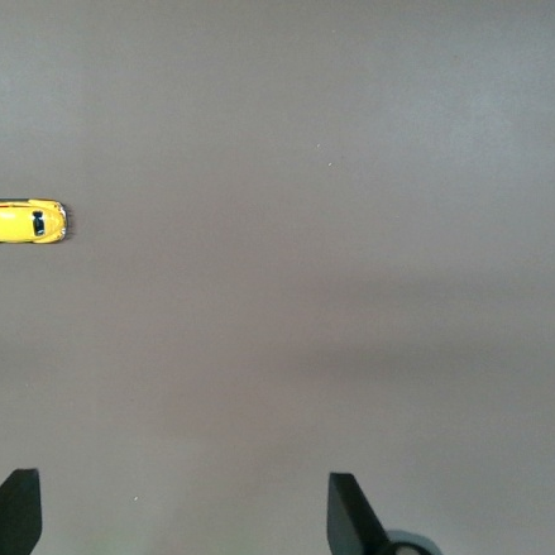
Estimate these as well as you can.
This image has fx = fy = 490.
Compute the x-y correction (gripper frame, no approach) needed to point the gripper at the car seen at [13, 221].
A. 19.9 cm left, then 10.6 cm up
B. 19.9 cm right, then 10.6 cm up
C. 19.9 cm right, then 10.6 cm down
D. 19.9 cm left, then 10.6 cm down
A.
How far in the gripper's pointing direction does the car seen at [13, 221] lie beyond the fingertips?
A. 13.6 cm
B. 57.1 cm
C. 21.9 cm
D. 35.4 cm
D.
